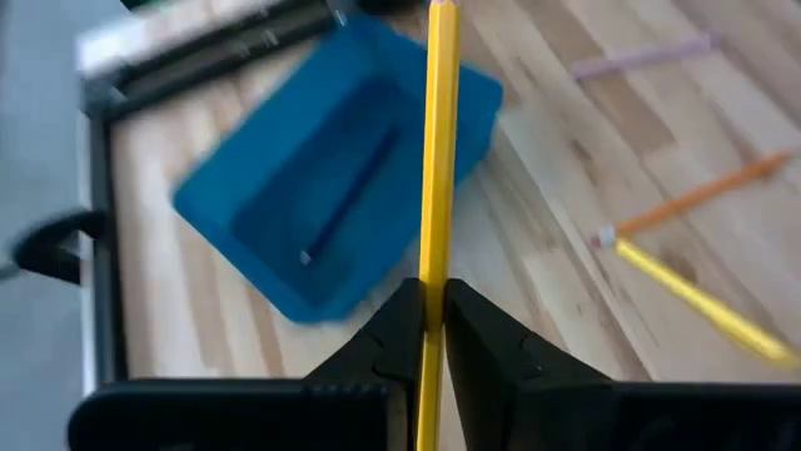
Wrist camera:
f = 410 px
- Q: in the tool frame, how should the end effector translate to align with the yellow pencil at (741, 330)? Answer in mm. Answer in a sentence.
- The end effector points straight at the yellow pencil at (741, 330) after shifting 237 mm to the right and 114 mm down.
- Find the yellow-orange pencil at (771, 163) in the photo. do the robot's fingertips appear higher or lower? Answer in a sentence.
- In the photo, the robot's fingertips appear lower than the yellow-orange pencil at (771, 163).
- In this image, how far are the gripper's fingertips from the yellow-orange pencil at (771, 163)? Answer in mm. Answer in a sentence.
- The separation between the fingertips and the yellow-orange pencil at (771, 163) measures 386 mm.
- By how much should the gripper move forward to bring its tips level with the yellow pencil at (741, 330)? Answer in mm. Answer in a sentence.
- Along the tool axis, the yellow pencil at (741, 330) sits beyond the tool tip by 155 mm.
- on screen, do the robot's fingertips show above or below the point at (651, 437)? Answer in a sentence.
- The robot's fingertips appear above the point at (651, 437) in the image.
